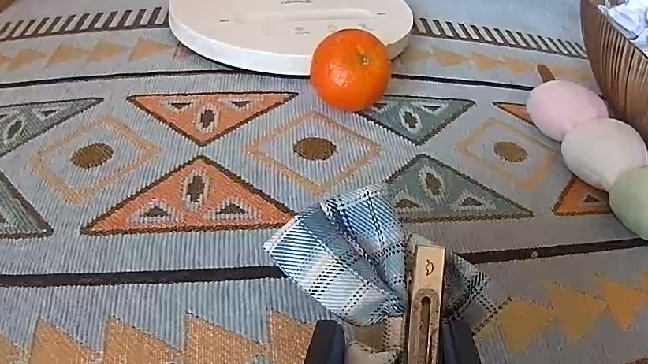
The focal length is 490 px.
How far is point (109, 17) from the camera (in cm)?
26.2
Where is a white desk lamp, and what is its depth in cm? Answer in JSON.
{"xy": [288, 16], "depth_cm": 26.4}
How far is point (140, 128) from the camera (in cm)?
19.8
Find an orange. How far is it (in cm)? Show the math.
Location: (351, 68)
Endpoints: (310, 70), (390, 70)
Size in pixels = 390 − 310 = 80 px
Physical size ≈ 3.8 cm
Depth = focal length × physical size / size in pixels = 490 × 3.8 / 80 = 23.3 cm
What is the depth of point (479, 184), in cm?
22.0
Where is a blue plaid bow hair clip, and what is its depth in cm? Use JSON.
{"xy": [387, 307], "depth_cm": 12.5}
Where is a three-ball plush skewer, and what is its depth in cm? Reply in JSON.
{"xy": [604, 154], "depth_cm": 21.6}
